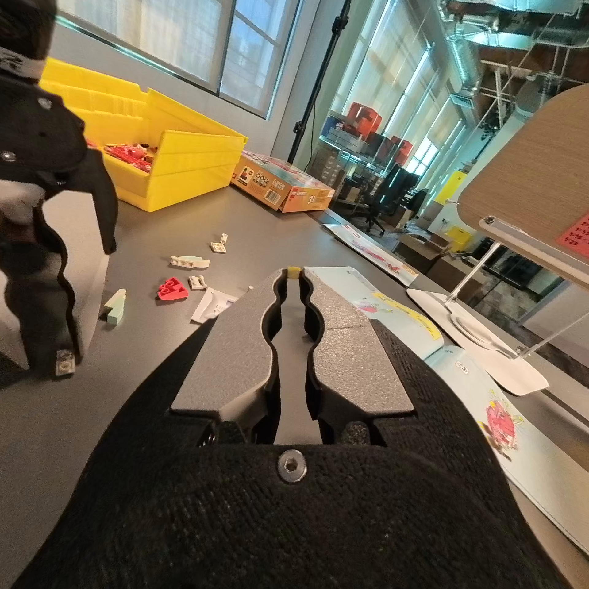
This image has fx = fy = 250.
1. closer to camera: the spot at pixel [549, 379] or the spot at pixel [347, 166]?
the spot at pixel [549, 379]
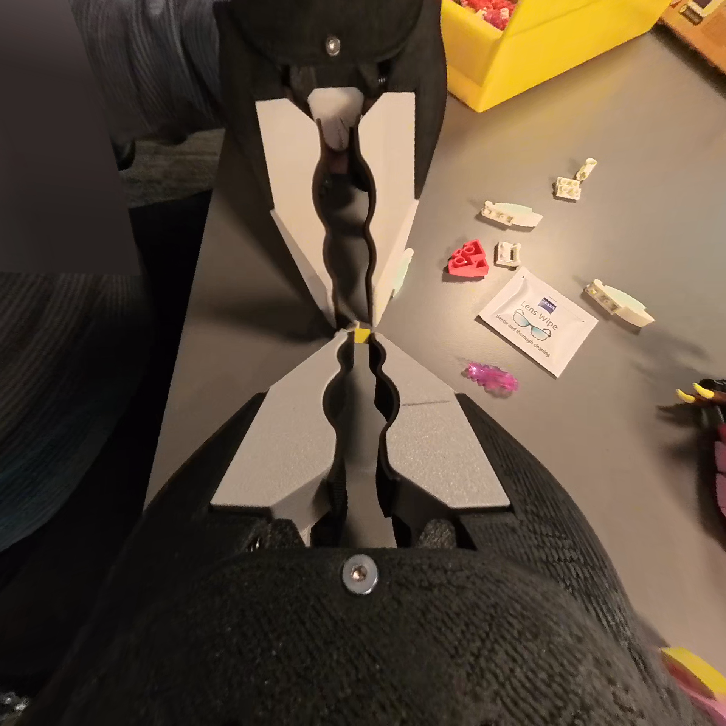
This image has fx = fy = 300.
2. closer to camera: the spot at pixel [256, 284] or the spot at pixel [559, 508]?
the spot at pixel [559, 508]
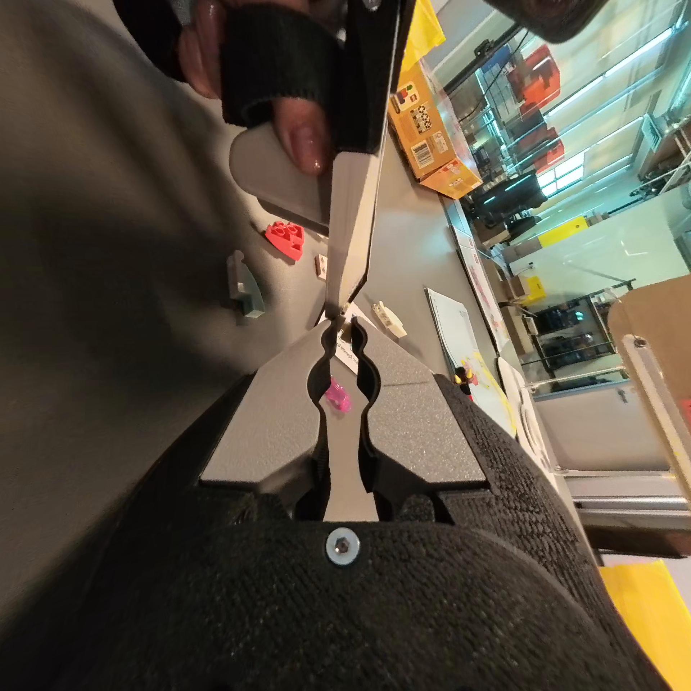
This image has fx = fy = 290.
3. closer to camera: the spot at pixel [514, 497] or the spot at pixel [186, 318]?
the spot at pixel [514, 497]
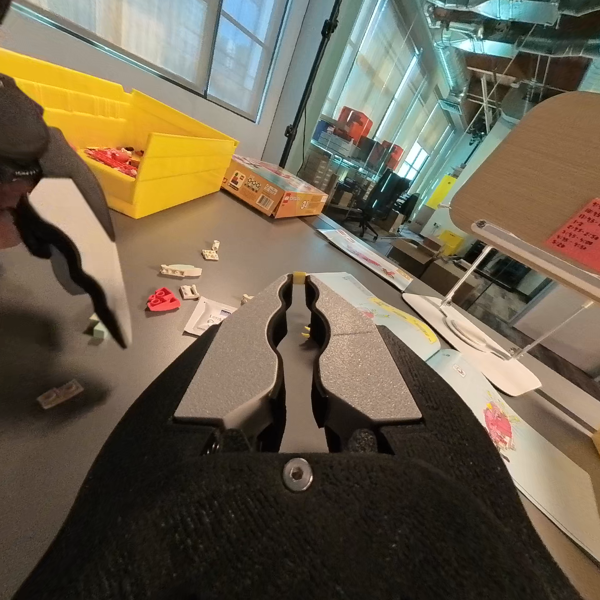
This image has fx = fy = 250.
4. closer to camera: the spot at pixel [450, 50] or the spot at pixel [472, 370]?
the spot at pixel [472, 370]
